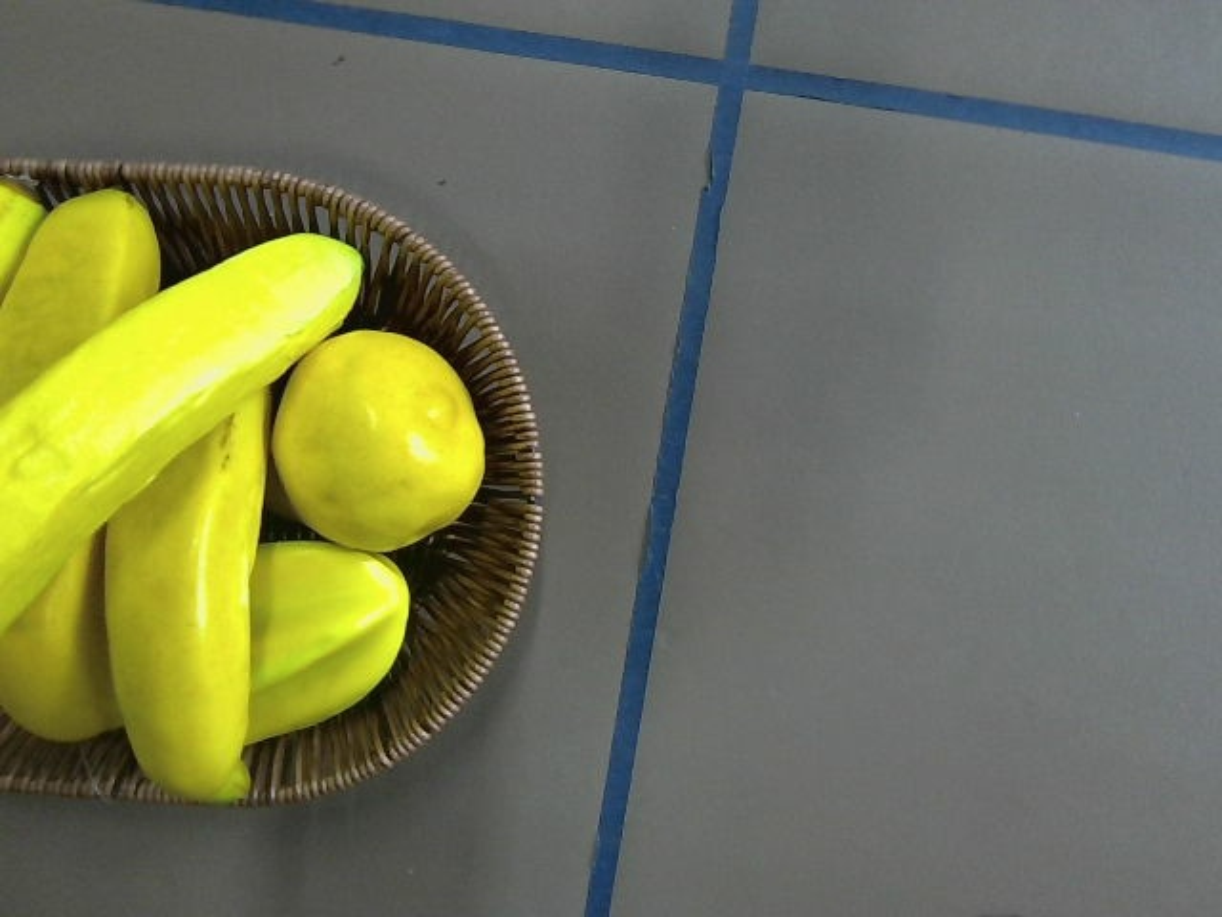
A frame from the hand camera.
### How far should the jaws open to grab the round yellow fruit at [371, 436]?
About 7.0 centimeters, judging by the image.

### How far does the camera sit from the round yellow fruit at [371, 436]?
About 28.5 centimeters.

